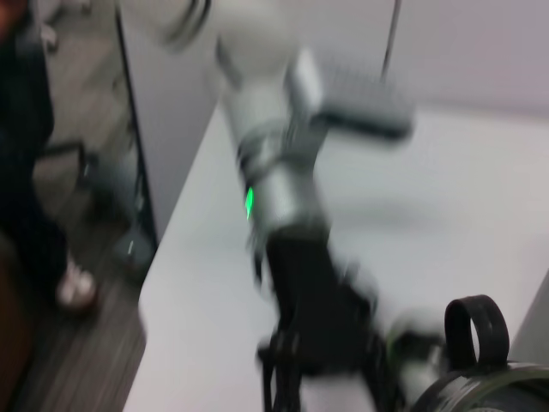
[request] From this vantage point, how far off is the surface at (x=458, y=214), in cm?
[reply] I'd say 59.5 cm.
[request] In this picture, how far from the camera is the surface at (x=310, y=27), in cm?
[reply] Around 69.8 cm.
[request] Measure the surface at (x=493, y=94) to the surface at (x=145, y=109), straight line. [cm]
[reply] Just about 51.6 cm.
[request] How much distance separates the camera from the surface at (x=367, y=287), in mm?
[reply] It's about 515 mm away.
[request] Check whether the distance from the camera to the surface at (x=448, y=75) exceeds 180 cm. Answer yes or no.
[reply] no
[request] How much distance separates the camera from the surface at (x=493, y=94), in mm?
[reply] Maybe 732 mm.
